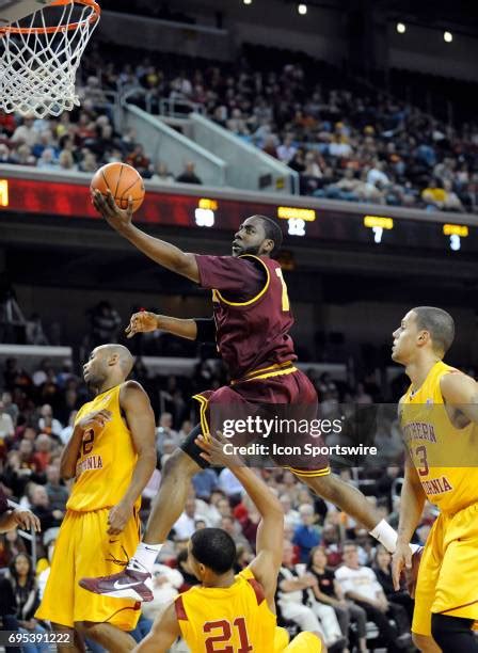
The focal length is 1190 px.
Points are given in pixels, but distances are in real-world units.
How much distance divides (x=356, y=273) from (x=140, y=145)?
595 cm

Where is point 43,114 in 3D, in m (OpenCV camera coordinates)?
(-1.34, -1.44, 8.15)

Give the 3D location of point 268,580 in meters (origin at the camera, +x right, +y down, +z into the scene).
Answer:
(0.14, 1.18, 5.55)

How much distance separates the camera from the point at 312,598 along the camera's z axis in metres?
11.7

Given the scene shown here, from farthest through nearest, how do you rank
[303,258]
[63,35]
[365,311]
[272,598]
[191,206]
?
[365,311] > [303,258] > [191,206] > [63,35] > [272,598]

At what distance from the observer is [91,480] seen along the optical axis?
22.4 feet

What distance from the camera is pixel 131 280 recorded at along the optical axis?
22.8m

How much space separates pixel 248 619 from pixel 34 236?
14.3 metres

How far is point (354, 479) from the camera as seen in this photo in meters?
15.2

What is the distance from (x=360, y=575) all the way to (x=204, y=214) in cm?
689

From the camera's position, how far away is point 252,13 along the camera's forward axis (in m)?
28.0

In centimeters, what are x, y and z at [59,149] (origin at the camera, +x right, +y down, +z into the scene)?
(-267, -262, 1775)

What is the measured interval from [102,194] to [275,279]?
49.2 inches

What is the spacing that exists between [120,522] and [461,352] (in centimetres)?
2094

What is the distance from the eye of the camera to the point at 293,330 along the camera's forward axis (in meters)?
24.4

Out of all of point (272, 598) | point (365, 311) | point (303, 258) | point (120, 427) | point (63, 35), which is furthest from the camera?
point (365, 311)

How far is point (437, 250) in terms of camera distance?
20.0 meters

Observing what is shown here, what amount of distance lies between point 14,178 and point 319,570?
23.2ft

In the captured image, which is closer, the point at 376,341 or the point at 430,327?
the point at 430,327

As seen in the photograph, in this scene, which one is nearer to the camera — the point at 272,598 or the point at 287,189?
the point at 272,598

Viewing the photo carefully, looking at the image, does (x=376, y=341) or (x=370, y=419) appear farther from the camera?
(x=376, y=341)

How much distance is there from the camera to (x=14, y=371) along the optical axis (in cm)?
1656

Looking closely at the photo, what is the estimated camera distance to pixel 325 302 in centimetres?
2495
